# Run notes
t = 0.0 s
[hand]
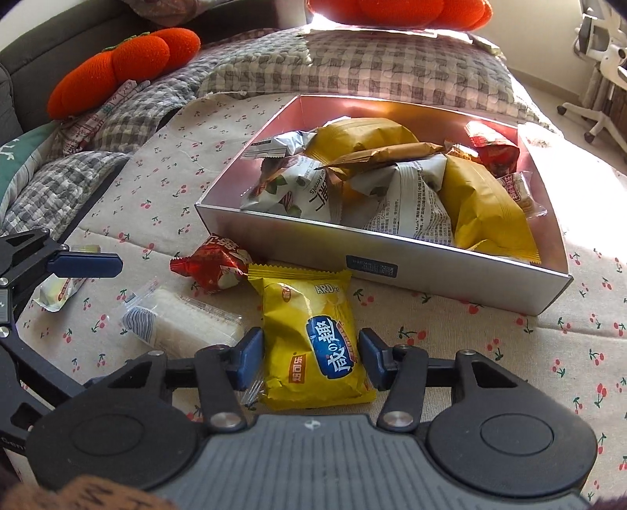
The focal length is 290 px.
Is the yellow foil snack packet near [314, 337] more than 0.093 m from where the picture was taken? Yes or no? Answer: Yes
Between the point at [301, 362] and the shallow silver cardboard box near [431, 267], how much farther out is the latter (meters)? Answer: Around 0.03 m
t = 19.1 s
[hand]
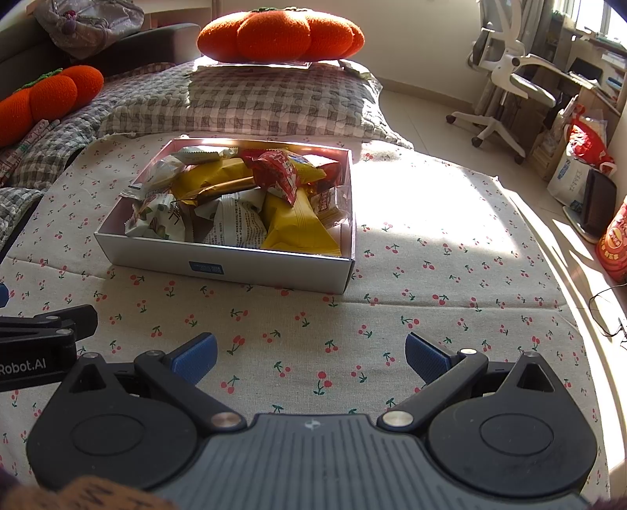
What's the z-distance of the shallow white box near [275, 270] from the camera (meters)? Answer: Around 0.24 m
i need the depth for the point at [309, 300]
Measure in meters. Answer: Around 0.26 m
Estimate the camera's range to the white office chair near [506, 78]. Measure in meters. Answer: Around 1.03 m
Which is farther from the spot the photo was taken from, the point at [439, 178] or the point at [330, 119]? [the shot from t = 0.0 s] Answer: The point at [330, 119]
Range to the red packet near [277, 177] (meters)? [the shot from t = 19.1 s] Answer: Around 0.26 m
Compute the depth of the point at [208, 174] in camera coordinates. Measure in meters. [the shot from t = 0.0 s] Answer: Around 0.29 m
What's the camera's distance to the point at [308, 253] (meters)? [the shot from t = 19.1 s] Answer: Around 0.25 m
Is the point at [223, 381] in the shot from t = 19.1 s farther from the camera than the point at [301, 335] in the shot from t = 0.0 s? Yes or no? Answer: Yes
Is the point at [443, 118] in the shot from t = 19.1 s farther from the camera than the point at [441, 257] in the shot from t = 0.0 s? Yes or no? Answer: Yes
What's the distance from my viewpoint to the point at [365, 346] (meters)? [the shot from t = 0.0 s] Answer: Around 0.12 m
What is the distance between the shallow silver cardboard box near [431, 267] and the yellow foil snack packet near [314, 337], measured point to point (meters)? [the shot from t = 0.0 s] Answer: Around 0.08 m
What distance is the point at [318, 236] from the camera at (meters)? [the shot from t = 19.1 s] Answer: Around 0.26 m
